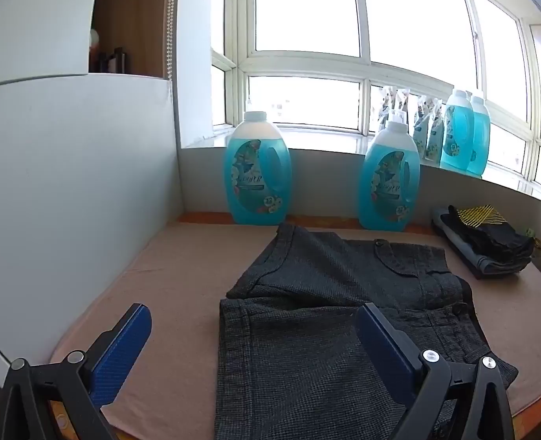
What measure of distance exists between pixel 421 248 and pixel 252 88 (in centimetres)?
123.5

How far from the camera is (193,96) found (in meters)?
0.663

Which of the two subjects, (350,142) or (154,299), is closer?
(154,299)

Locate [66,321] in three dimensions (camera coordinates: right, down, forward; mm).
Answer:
(-320, 157, 254)

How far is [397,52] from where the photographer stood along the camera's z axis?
1.050 meters

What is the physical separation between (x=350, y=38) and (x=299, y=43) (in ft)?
0.995

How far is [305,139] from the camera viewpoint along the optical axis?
80.2cm

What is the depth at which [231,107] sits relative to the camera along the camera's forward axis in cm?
123.8

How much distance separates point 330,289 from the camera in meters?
0.337

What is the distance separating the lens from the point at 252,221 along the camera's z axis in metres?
0.614

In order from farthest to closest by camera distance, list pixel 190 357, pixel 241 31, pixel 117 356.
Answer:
pixel 241 31 → pixel 190 357 → pixel 117 356

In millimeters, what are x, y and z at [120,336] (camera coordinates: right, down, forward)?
(-58, 45, 73)

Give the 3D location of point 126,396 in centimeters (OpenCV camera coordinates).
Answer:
(-16.3, 20.2, 18.5)

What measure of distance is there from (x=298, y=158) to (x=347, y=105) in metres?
0.902

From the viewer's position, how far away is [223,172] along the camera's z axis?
59.4 centimetres

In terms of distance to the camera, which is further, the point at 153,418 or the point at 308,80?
the point at 308,80

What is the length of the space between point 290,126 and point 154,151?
95.5 centimetres

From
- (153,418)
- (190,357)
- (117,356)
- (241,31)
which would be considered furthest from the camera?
(241,31)

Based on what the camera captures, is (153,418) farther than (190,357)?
No

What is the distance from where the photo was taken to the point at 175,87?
55.4 cm

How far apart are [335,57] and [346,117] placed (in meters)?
0.367

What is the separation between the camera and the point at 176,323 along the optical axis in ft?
1.003

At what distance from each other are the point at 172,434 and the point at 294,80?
149.2 cm
